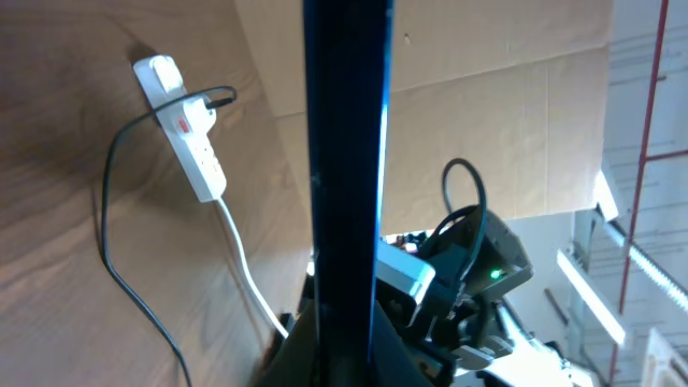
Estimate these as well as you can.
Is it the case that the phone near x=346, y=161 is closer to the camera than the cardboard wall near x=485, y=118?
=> yes
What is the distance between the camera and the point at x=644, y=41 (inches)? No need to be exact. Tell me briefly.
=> Measured from the camera, the point at x=644, y=41 is 113 in away.
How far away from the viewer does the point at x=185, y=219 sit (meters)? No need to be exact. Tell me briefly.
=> The z-distance from the camera to the point at x=185, y=219 is 0.48 m.
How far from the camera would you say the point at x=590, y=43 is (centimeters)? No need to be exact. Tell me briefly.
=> In camera coordinates, the point at x=590, y=43 has a depth of 74 cm.
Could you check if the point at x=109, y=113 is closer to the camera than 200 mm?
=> no
